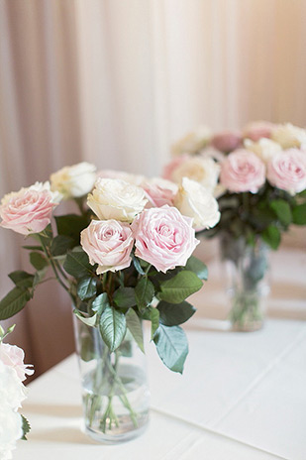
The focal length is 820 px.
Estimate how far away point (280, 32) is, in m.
1.764
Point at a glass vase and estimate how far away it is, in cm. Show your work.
Location: (112, 387)
Opposite edges: (97, 328), (125, 440)
Span in the image = √((125 − 97)² + (440 − 328)²) = 115 px
Real span ≈ 16.4 cm
Distance from the camera = focal length × real span / span in the image = 820 × 16.4 / 115 = 116.9 cm
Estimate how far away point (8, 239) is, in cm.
129.6
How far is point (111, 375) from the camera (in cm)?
115.7
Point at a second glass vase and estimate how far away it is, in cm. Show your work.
Location: (246, 281)
Opposite edges: (242, 237), (250, 330)
Span in the image = √((250 − 242)² + (330 − 237)²) = 93 px
Real span ≈ 17.0 cm
Distance from the camera = focal length × real span / span in the image = 820 × 17.0 / 93 = 149.9 cm
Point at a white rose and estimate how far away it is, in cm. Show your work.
Location: (116, 199)
Opposite edges: (88, 196), (146, 203)
Span in the image = √((146 − 88)² + (203 − 196)²) = 58 px
Real span ≈ 7.4 cm
Distance from the camera = focal length × real span / span in the image = 820 × 7.4 / 58 = 104.6 cm
